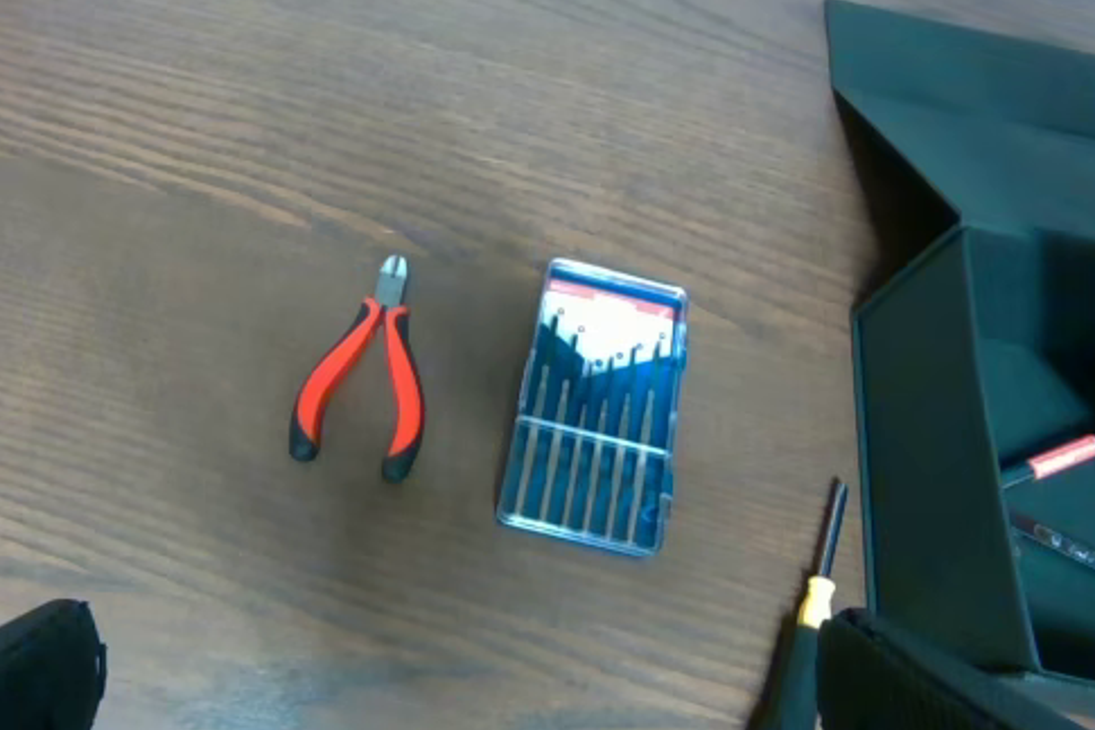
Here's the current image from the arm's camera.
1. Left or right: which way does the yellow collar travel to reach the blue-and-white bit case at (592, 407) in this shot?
Left.
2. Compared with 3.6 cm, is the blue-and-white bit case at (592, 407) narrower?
No.
